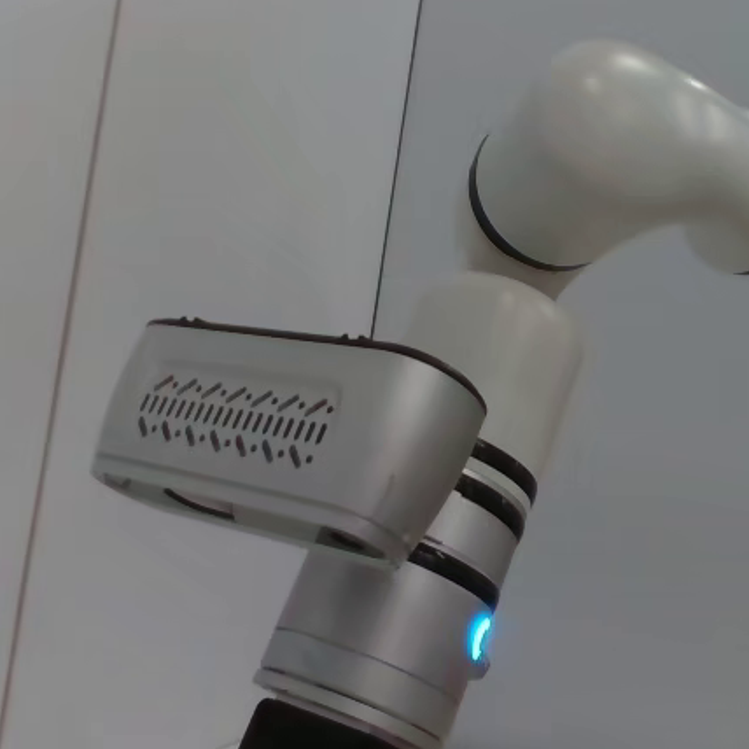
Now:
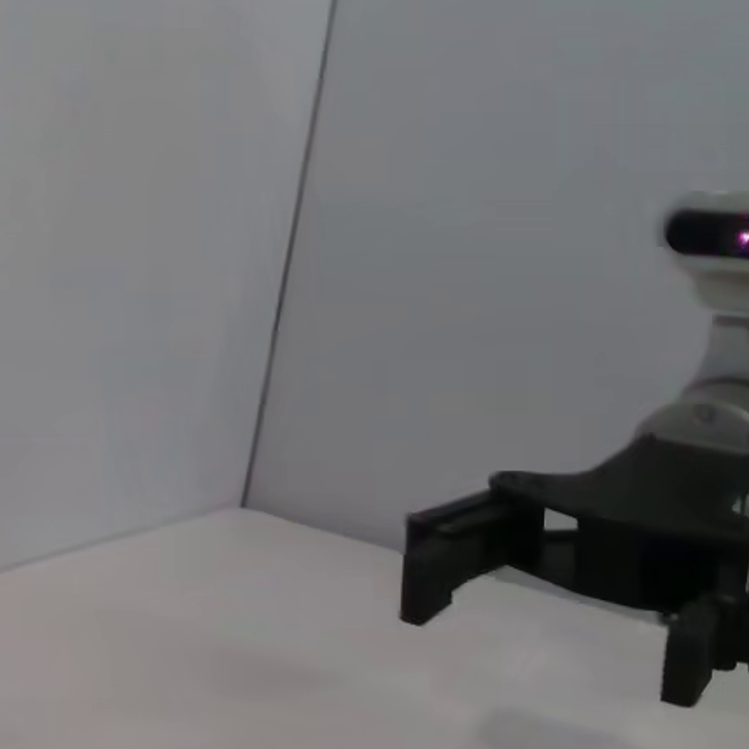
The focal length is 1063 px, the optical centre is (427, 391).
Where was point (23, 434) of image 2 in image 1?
[110, 662]
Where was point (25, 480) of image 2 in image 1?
[111, 706]
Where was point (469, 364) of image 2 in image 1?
[532, 565]
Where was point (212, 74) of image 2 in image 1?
[280, 315]
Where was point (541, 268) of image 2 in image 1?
[595, 469]
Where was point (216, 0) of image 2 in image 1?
[282, 252]
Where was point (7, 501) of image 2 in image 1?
[95, 728]
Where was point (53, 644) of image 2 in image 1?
out of view
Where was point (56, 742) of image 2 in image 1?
out of view
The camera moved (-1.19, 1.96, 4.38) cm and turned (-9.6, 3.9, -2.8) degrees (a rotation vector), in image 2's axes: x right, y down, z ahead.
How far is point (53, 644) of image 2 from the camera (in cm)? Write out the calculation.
In image 1: out of view, so can't triangulate
Depth by eye ≈ 58.4 cm
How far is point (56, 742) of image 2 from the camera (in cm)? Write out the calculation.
In image 1: out of view, so can't triangulate
Depth by eye ≈ 48.3 cm
